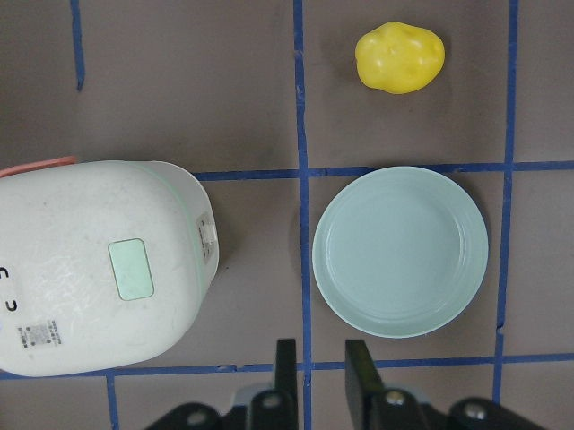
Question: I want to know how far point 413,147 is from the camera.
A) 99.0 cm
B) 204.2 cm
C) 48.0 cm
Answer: C

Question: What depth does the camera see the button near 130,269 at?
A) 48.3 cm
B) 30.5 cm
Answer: B

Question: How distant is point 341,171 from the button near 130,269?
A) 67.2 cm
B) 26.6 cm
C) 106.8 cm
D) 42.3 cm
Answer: B

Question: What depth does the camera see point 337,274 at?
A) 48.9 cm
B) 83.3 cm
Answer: A

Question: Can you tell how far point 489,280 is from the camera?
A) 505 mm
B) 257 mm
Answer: A

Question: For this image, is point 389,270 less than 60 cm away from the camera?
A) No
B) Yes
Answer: B

